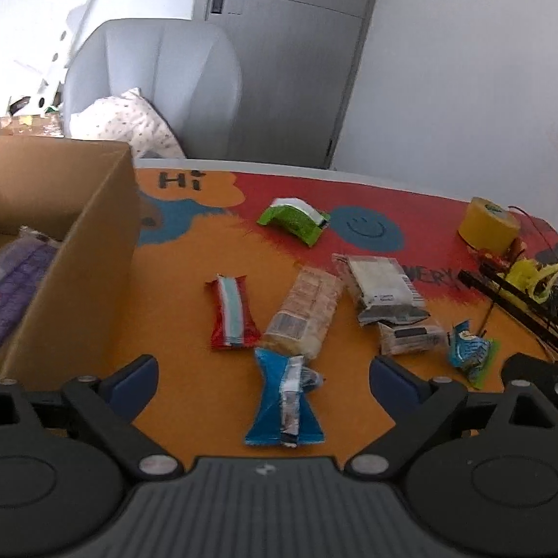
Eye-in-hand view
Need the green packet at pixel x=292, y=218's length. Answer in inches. Around 2.5 inches.
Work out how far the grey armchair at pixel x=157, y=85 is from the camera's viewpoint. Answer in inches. Around 34.4 inches.
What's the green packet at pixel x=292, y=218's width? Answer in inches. Around 1.4 inches.
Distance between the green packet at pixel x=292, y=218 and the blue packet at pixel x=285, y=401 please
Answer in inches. Around 8.2 inches.
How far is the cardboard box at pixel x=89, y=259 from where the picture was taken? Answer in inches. Around 7.0 inches.
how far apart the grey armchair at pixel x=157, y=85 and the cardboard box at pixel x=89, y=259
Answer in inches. Around 35.0 inches.
